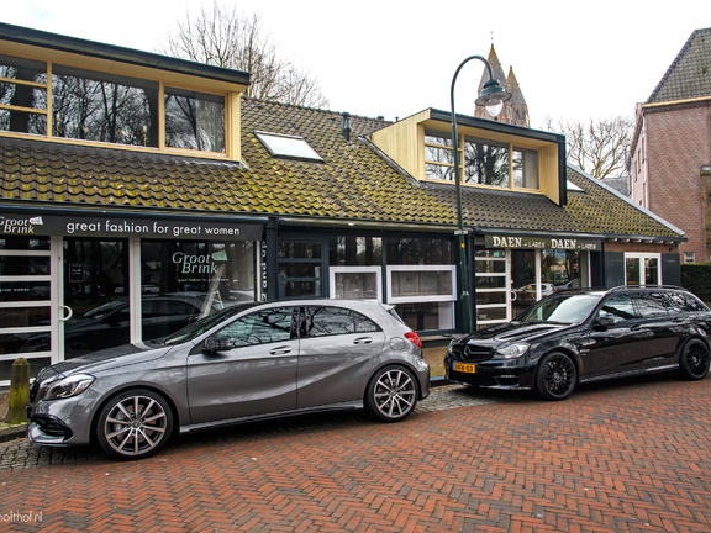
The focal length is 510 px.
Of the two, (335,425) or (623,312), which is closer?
(335,425)

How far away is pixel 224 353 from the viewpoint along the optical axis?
17.9ft

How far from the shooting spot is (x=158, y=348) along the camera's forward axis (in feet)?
17.6

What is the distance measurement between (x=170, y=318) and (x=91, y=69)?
16.8 feet

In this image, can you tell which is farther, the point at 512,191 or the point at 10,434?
the point at 512,191

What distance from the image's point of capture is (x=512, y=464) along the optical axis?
4689mm

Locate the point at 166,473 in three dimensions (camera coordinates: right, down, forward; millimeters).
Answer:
(-1726, 1884, 4635)

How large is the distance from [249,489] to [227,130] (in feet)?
28.5

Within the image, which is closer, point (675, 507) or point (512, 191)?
point (675, 507)

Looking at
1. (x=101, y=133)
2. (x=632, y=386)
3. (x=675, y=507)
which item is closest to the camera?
(x=675, y=507)

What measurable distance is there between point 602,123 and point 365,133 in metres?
32.6

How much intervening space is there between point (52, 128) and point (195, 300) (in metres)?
4.16

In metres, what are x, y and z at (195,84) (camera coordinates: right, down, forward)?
(-3.37, -3.84, 10.71)

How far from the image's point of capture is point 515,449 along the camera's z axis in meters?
5.11

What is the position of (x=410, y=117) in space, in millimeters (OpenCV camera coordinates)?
(1502, -4064, 13829)

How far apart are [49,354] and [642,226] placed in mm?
16506

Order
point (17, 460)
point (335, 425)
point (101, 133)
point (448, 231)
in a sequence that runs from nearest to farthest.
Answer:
point (17, 460)
point (335, 425)
point (101, 133)
point (448, 231)

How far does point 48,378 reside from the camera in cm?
521

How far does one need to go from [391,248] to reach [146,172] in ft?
17.6

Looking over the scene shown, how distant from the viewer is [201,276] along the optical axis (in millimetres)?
9466

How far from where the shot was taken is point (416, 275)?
1197 centimetres

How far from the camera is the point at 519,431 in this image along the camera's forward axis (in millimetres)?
5759

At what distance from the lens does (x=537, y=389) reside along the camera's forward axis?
23.5 feet
